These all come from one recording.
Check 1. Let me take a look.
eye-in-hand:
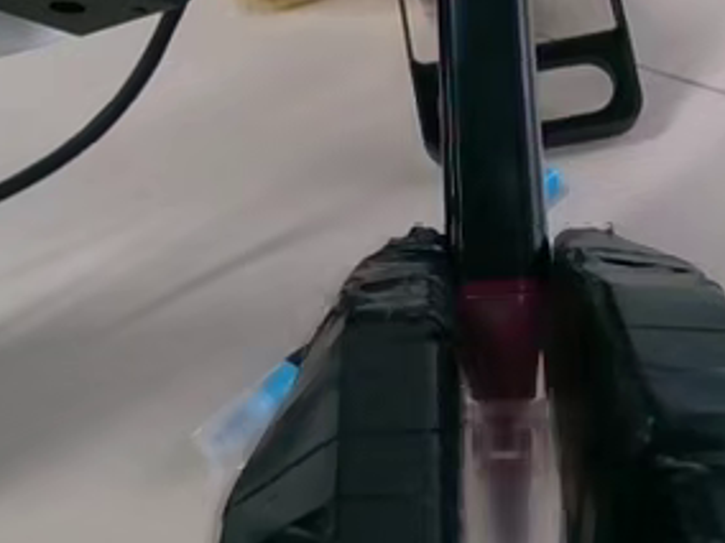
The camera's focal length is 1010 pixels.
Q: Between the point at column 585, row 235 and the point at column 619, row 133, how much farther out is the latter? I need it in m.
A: Approx. 0.252 m.
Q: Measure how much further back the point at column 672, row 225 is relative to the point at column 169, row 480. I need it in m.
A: Approx. 0.041 m.
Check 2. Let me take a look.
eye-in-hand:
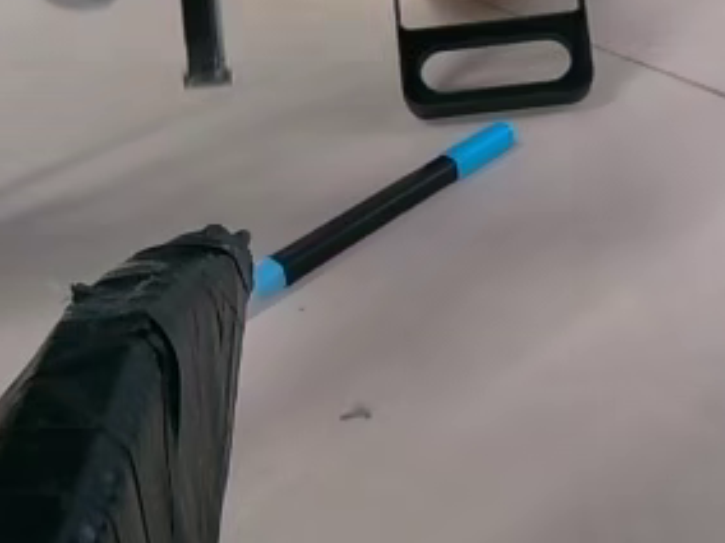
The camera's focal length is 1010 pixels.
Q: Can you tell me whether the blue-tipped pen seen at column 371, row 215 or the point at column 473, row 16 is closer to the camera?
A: The blue-tipped pen seen at column 371, row 215.
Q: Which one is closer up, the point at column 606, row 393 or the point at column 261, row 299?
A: The point at column 606, row 393.
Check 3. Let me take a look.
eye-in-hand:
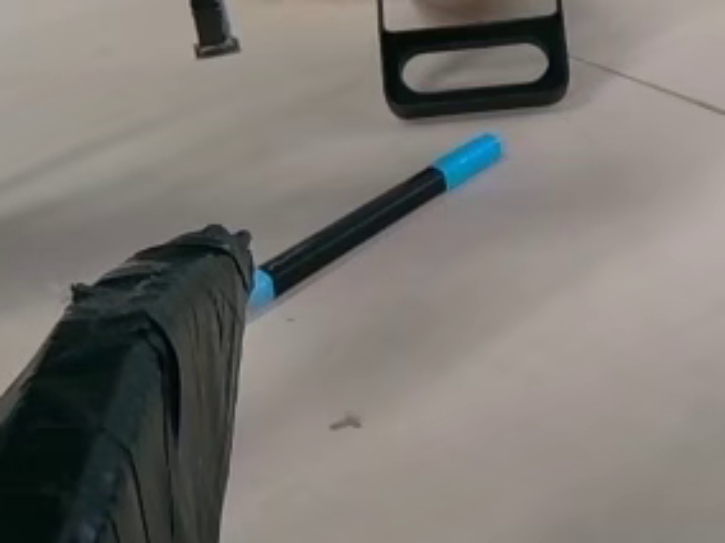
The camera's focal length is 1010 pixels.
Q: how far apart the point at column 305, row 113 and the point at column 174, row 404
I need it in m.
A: Approx. 0.367 m.
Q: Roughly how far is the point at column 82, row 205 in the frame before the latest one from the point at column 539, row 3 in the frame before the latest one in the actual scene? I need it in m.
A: Approx. 0.198 m.
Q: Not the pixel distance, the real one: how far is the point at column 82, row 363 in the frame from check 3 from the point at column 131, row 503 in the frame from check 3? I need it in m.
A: Approx. 0.011 m.
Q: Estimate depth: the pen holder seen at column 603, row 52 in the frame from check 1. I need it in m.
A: Approx. 0.343 m.
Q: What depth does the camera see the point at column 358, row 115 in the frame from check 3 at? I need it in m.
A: Approx. 0.425 m.
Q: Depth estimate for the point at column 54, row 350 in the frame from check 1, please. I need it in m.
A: Approx. 0.316 m.
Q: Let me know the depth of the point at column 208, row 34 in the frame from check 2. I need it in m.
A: Approx. 0.313 m.
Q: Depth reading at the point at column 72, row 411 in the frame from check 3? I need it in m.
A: Approx. 0.068 m.
